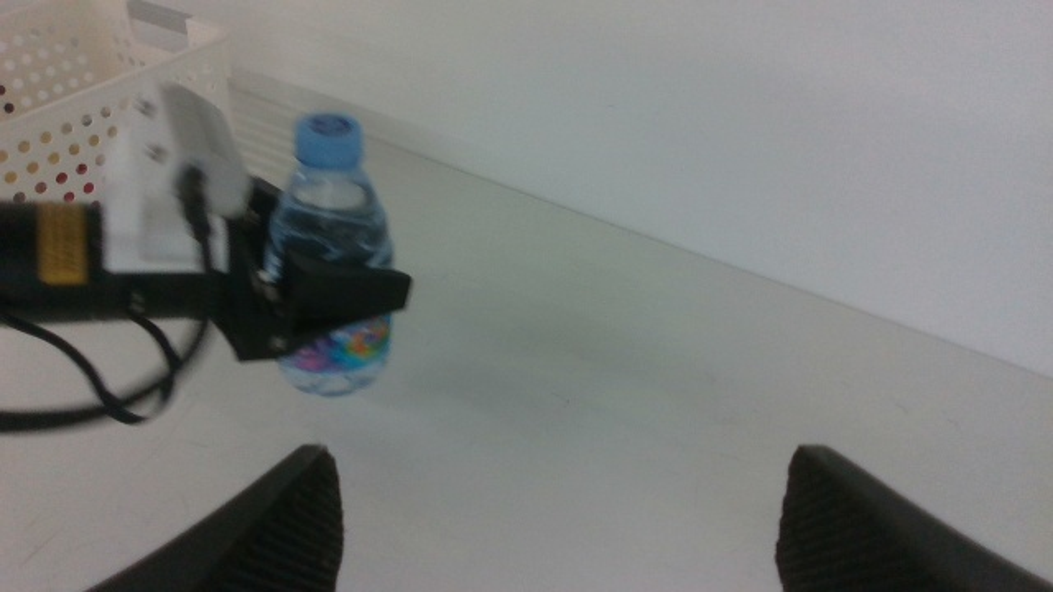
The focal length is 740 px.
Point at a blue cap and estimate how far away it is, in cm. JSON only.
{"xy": [326, 130], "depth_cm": 34.8}
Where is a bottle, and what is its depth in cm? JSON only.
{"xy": [326, 219], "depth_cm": 35.2}
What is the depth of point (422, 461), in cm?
46.4
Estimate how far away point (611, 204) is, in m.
0.659
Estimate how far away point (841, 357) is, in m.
0.546
